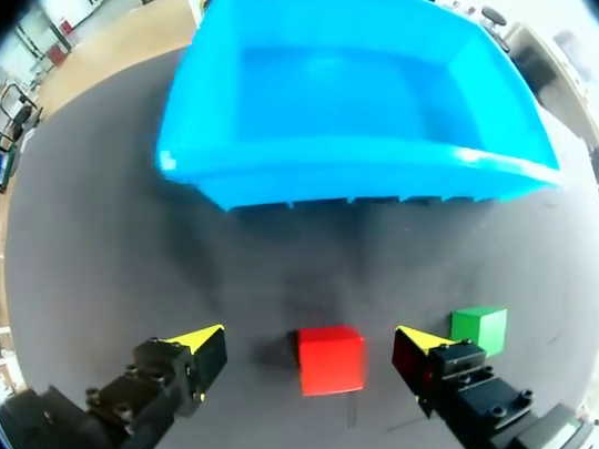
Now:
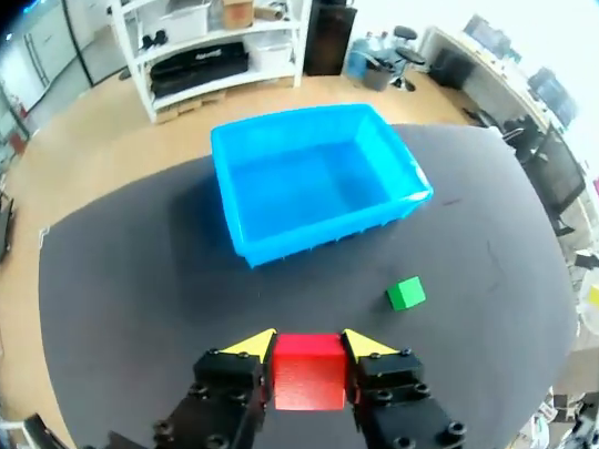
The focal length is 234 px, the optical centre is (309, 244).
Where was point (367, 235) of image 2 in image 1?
[449, 208]
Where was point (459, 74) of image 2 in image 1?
[539, 79]
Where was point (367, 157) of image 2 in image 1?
[463, 94]
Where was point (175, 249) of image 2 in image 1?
[129, 161]
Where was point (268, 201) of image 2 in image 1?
[293, 101]
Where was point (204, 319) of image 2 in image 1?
[136, 282]
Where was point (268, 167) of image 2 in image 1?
[308, 58]
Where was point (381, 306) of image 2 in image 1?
hidden
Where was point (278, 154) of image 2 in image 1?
[329, 46]
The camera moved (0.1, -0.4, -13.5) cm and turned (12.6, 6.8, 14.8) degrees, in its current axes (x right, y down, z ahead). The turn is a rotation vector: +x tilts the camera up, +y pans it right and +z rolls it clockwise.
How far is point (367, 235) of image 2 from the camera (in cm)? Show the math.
In image 1: (449, 208)
Lens distortion: too large to triangulate
Estimated depth ~ 29.2 cm
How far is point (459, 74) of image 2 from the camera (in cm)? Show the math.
In image 1: (539, 79)
Lens distortion: too large to triangulate
Estimated depth ~ 169.9 cm
